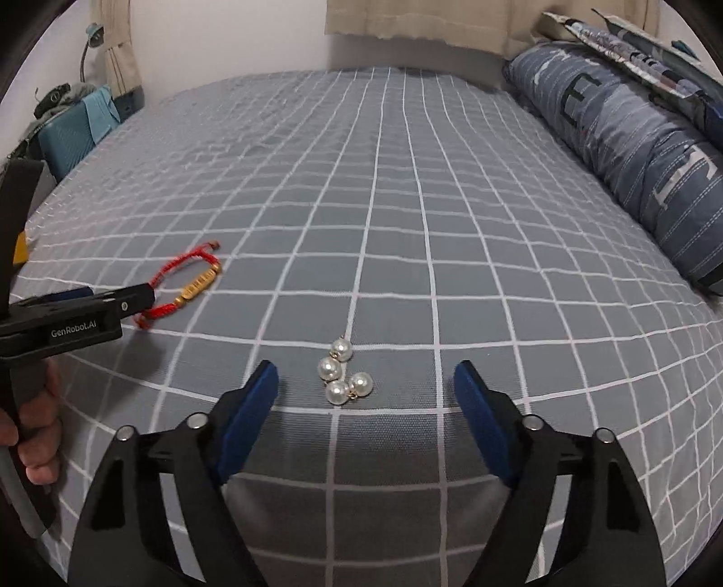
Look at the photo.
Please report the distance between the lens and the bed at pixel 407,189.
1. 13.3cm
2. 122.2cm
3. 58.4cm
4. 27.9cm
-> 4
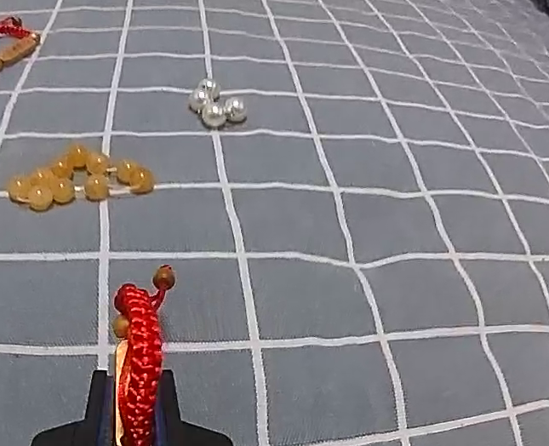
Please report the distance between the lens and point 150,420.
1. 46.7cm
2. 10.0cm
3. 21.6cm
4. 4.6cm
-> 2
